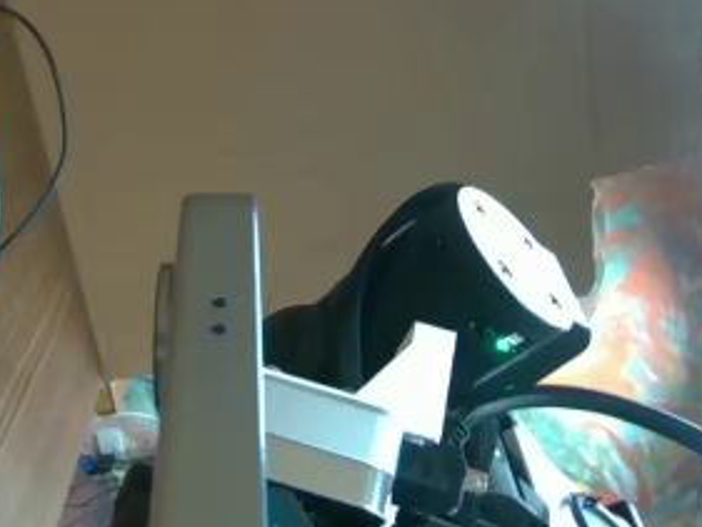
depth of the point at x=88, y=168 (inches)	37
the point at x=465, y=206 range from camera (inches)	11
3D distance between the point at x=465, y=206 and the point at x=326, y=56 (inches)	27
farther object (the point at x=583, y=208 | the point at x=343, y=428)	point at x=583, y=208
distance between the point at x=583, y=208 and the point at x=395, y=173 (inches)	9
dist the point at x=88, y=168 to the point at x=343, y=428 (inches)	33
